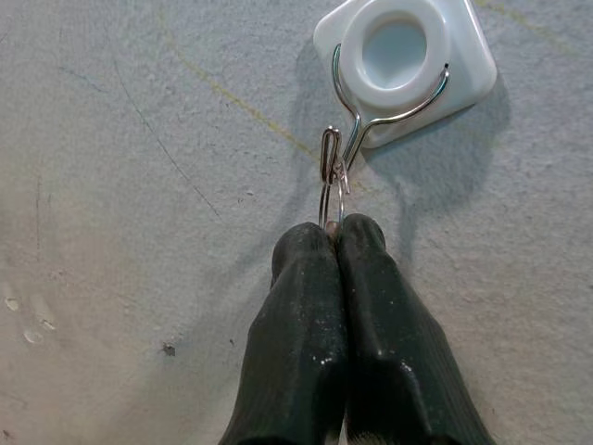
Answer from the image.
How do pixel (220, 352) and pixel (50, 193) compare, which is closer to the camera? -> Pixel (220, 352)
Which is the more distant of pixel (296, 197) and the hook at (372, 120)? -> Pixel (296, 197)
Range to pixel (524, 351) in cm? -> 11.5 centimetres
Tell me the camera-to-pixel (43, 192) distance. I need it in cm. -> 20.8 centimetres
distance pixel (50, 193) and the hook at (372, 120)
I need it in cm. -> 18.2 centimetres
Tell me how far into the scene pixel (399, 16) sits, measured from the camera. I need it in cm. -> 10.1 centimetres
